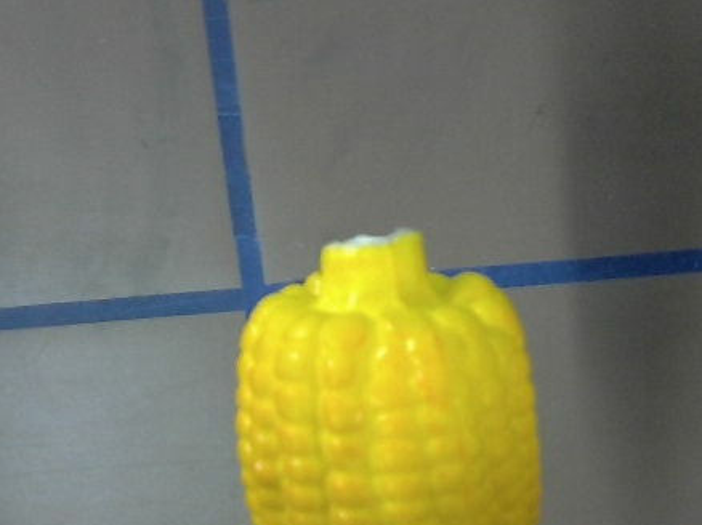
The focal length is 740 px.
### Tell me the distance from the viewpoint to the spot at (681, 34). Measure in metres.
It's 0.296 metres away.

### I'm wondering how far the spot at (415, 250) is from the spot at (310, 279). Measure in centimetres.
1.9 centimetres or so.

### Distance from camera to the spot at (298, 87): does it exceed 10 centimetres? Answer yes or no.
Yes

